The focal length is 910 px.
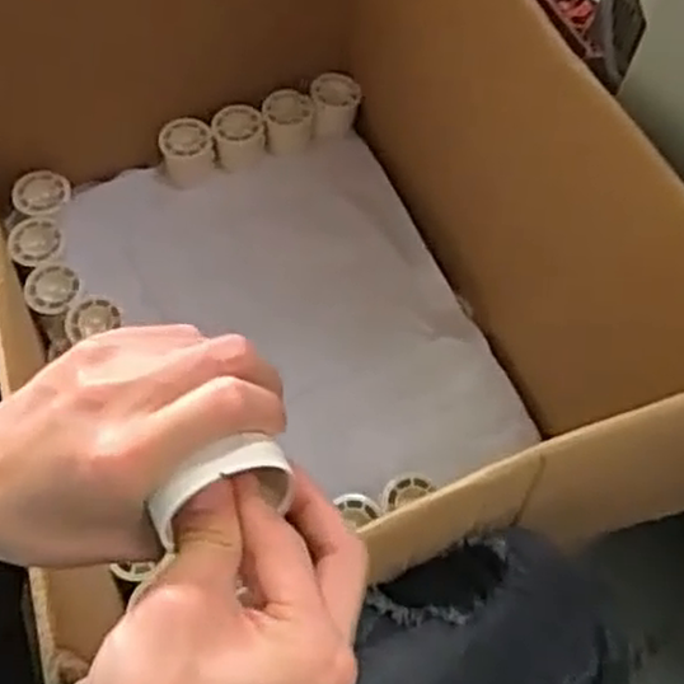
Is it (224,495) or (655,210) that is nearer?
(224,495)

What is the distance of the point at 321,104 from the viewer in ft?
3.24

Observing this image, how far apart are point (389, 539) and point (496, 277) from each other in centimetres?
42.5

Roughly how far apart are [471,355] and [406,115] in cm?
24.5

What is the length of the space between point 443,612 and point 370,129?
542 millimetres

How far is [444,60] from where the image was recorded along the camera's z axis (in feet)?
2.40

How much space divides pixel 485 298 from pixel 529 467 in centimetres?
42.1

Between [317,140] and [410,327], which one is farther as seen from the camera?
[317,140]

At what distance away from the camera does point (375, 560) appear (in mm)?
470

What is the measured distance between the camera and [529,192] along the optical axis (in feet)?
2.33

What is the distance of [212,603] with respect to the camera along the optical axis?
0.30 m

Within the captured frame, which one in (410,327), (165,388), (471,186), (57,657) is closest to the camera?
(165,388)

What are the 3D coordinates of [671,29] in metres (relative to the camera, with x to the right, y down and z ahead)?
(0.211, -0.200, 0.574)

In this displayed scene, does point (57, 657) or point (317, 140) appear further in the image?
point (317, 140)

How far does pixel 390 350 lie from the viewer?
0.91 meters

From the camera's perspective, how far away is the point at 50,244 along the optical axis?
88.2cm

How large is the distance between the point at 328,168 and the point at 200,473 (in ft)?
2.33

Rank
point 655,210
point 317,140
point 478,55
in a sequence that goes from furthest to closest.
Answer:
point 317,140 > point 478,55 > point 655,210

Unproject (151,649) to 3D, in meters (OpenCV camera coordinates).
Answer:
(-0.058, 0.093, 0.283)

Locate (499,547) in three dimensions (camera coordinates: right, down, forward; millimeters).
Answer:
(85, 111, 506)

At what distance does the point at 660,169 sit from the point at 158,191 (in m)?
0.59

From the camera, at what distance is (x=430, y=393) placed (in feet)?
2.99

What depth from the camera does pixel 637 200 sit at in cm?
56.9
